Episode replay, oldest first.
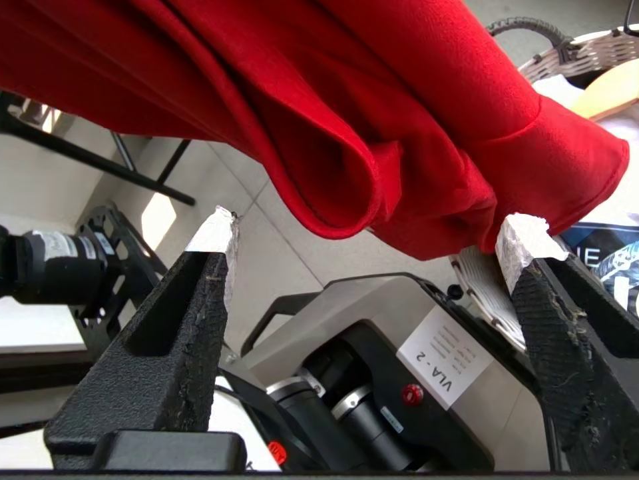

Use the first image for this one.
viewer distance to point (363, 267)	38.6 inches.
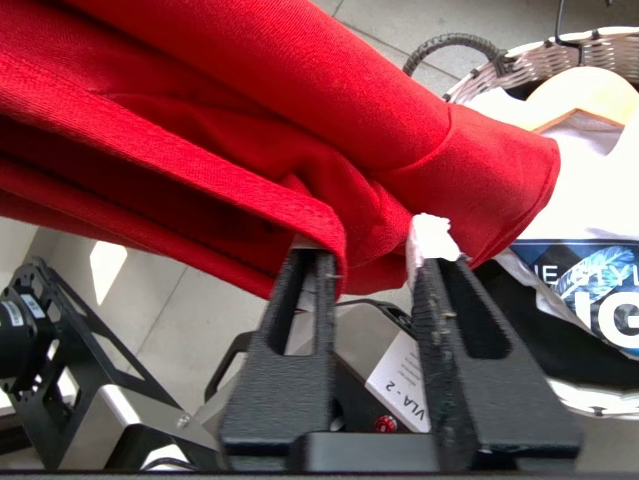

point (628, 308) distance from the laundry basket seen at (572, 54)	10.3 inches.
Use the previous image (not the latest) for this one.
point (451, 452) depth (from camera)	22.1 inches.
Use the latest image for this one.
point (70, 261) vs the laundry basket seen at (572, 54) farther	Point (70, 261).
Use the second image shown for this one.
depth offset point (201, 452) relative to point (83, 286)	-42.2 inches.
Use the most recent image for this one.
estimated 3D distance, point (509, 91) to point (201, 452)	19.8 inches.
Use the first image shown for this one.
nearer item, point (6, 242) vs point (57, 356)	Point (6, 242).
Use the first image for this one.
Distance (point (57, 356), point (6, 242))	36.7 inches.
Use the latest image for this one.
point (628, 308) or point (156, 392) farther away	Point (156, 392).
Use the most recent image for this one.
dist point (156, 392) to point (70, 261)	51.8 inches.
